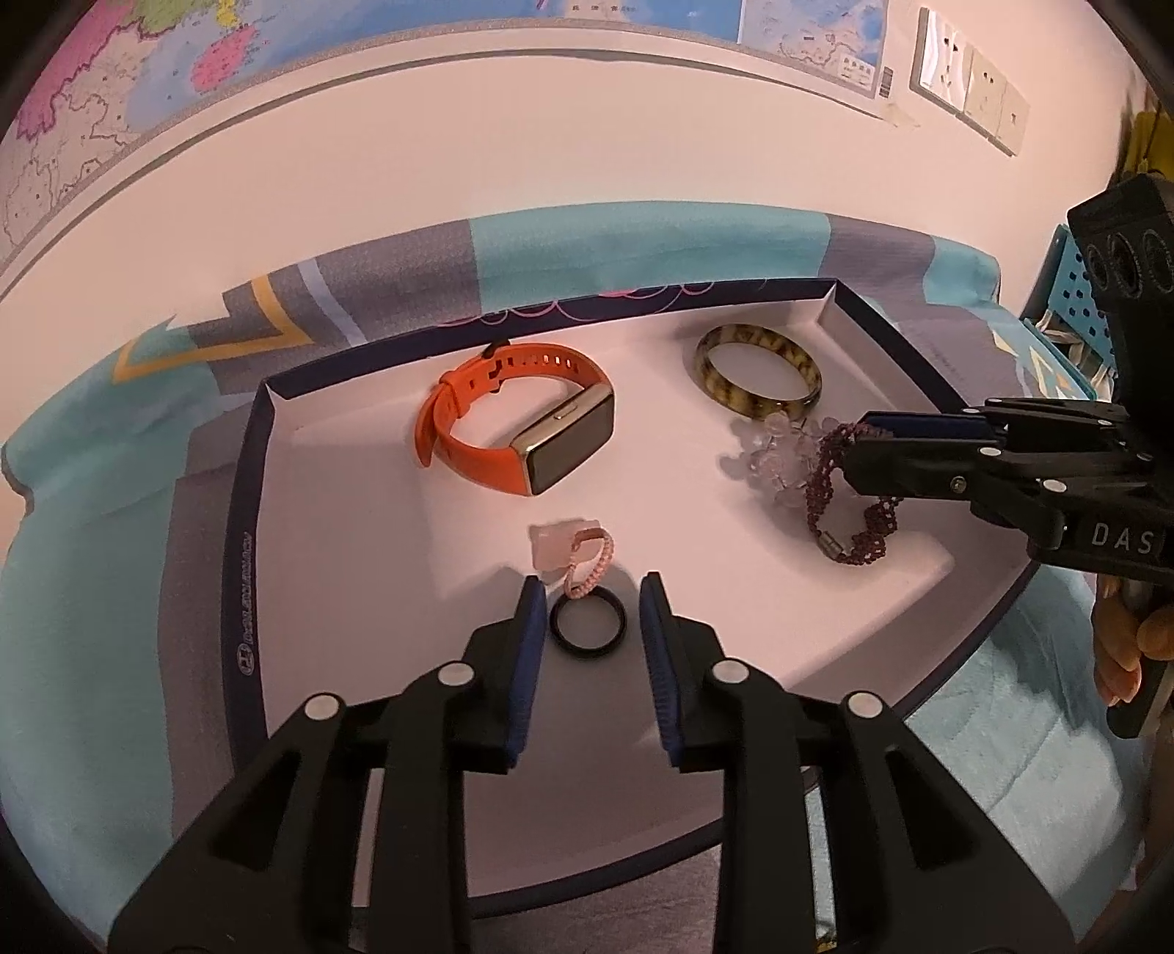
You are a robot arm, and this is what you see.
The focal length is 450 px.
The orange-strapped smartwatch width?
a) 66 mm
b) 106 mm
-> a)
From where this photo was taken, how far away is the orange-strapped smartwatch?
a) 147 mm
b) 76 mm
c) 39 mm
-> a)
